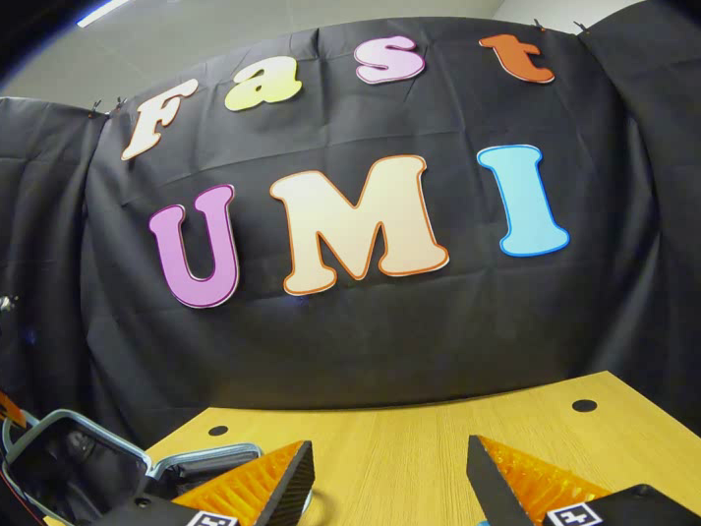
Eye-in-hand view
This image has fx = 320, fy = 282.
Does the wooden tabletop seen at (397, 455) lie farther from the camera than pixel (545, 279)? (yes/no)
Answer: No.
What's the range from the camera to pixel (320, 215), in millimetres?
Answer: It's roughly 739 mm from the lens.
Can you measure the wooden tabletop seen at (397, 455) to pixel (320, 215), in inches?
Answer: The distance is about 23.7 in.
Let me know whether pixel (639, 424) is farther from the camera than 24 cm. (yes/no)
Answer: Yes.
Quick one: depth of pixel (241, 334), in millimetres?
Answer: The depth is 758 mm.
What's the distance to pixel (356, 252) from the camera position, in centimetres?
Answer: It's 71.2 cm away.
